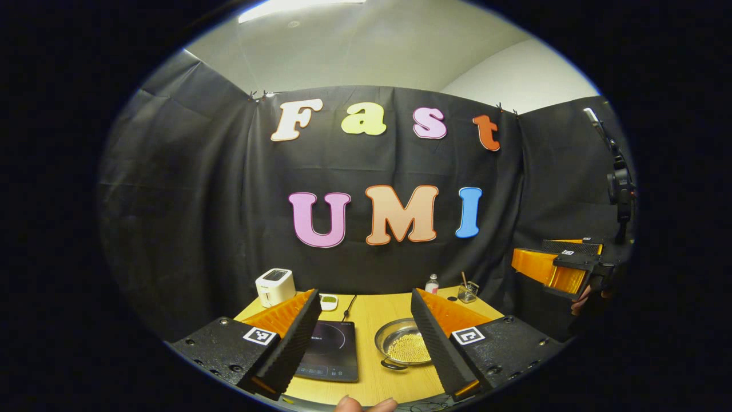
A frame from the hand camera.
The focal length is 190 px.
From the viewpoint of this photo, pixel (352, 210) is 82.3 centimetres away.
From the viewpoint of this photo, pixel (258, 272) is 82.2 centimetres away.
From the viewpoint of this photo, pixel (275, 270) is 77.9 centimetres away.
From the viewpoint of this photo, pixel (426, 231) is 82.3 centimetres away.
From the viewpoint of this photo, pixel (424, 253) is 83.7 centimetres away.
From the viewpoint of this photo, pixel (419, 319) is 11.1 centimetres away.
